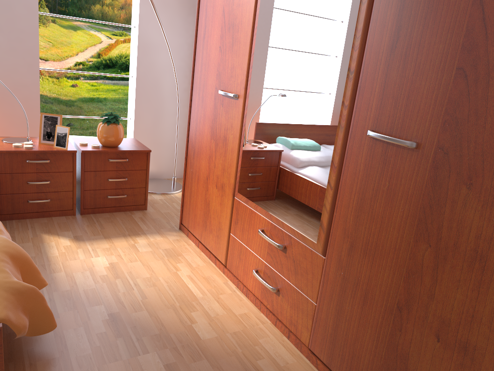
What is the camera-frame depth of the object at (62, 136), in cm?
257.4
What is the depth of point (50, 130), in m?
2.608
